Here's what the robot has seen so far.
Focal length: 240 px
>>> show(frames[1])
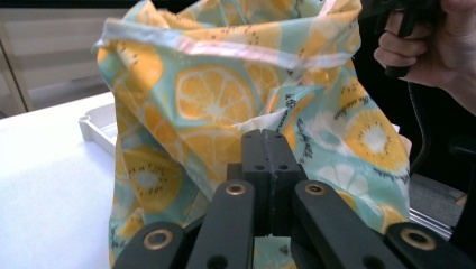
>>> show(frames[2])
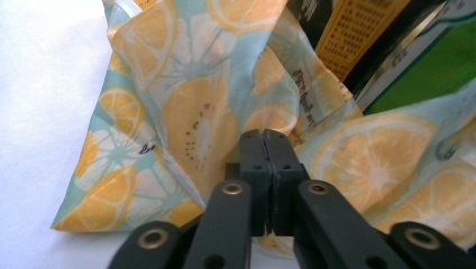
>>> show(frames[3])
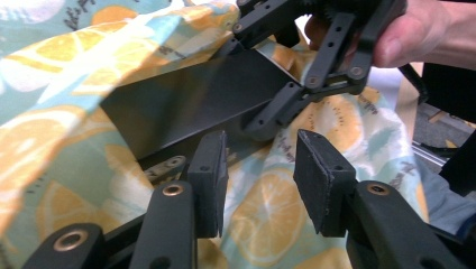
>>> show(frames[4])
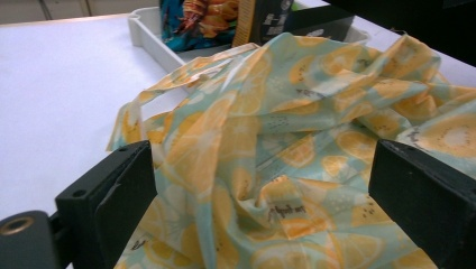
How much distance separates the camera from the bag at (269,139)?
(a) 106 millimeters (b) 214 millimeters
b

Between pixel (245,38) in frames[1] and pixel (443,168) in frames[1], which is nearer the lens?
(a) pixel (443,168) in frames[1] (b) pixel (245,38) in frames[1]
b

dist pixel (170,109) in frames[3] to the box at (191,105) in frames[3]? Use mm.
13 millimeters

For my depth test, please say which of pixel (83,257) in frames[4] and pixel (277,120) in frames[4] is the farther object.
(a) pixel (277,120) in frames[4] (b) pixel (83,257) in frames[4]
a

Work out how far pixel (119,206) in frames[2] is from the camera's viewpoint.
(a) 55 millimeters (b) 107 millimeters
b

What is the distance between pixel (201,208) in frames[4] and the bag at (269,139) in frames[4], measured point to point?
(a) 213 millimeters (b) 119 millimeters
b

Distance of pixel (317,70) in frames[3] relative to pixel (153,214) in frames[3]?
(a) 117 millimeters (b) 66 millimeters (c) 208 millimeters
a

